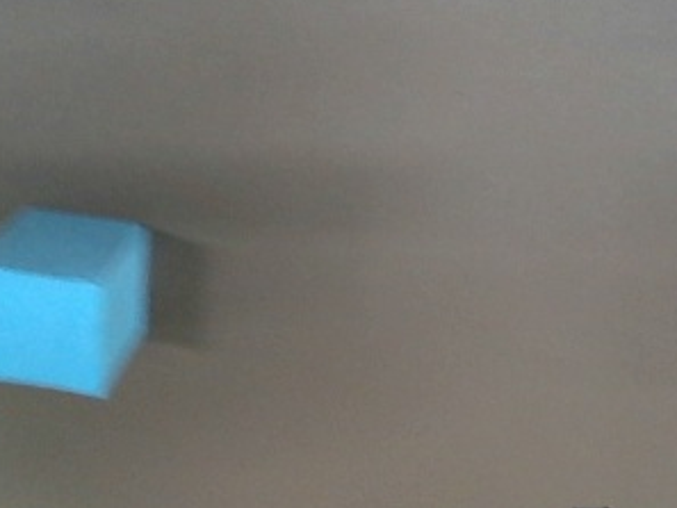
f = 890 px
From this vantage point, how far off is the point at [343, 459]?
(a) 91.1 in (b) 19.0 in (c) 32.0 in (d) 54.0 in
b
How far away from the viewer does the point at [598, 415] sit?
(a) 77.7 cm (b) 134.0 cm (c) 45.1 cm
c
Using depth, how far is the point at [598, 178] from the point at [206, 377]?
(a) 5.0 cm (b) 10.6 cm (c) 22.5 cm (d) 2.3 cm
c
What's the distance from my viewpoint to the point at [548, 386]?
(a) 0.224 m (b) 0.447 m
b
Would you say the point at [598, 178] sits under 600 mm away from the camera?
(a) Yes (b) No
a
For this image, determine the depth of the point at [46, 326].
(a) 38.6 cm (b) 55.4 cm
a
